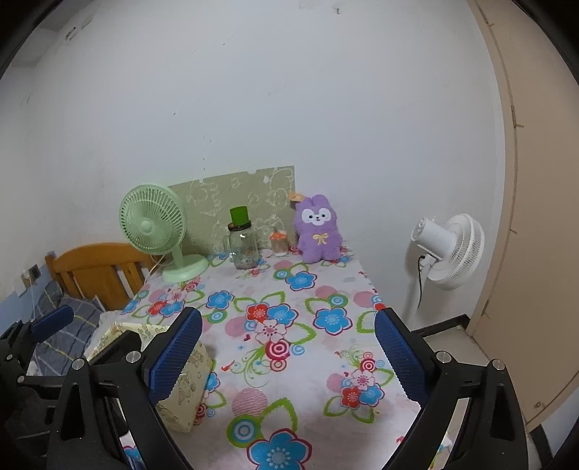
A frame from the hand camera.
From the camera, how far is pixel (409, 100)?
Approx. 59.3 centimetres
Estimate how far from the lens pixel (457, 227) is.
Approx. 62.5 centimetres
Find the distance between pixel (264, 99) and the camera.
Approx. 60.2 centimetres
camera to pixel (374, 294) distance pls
Approx. 49.8 centimetres
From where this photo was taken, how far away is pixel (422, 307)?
Approx. 98.5 centimetres
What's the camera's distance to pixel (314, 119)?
Approx. 63.7 centimetres
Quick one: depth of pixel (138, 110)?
Approx. 56.6 centimetres
